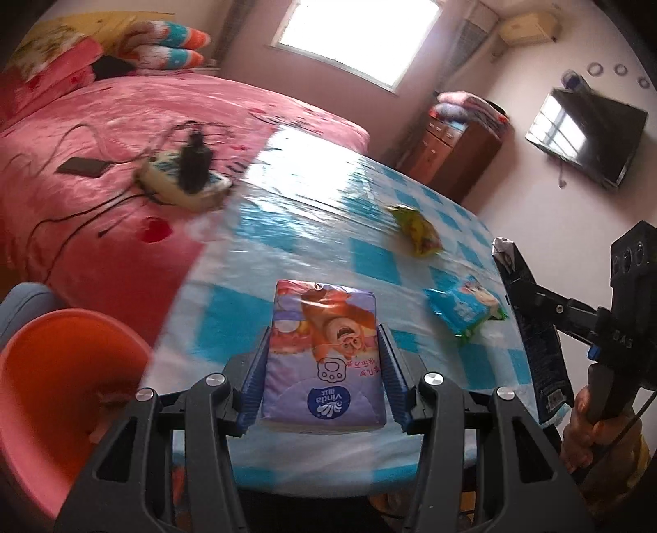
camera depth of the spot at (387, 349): 10 centimetres
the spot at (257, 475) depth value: 9 centimetres
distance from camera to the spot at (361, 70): 204 centimetres
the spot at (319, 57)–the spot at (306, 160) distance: 253 centimetres
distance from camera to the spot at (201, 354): 13 centimetres
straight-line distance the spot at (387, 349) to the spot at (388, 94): 276 centimetres
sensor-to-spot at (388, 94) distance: 209 centimetres
